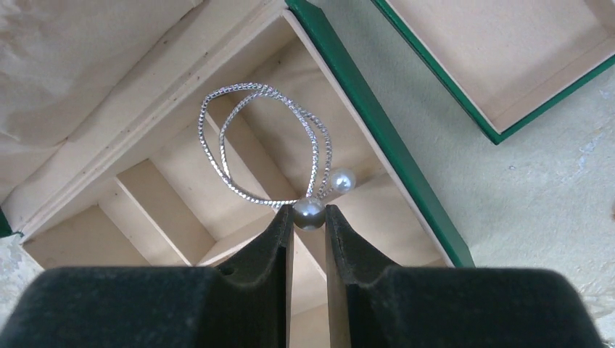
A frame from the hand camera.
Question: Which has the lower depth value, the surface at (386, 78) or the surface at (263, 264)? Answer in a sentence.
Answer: In the comparison between the surface at (386, 78) and the surface at (263, 264), the closer to the camera is the surface at (263, 264).

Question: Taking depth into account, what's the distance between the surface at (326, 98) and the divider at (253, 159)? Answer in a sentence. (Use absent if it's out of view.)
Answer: As the crow flies, the surface at (326, 98) to the divider at (253, 159) is 5.4 cm.

